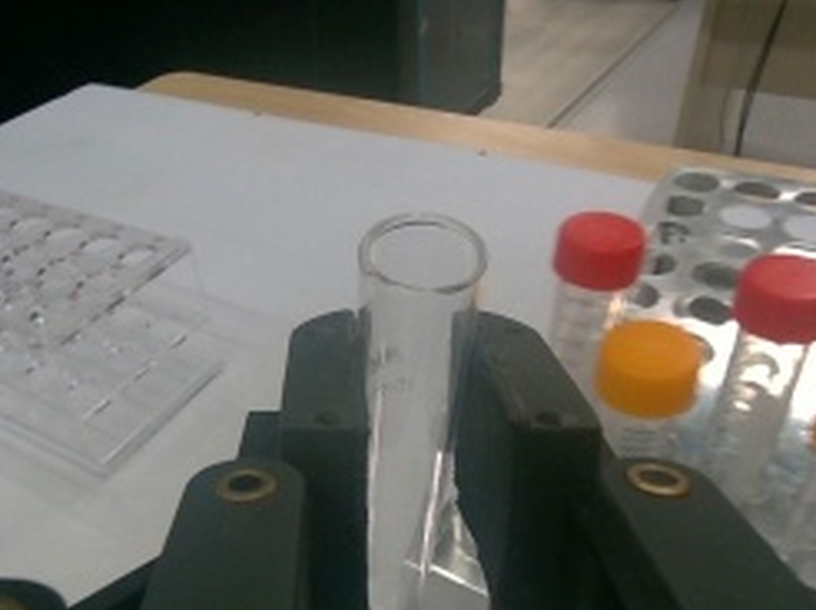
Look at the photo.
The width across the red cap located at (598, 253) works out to 1.9 centimeters.
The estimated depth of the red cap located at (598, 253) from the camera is 16.9 centimeters.
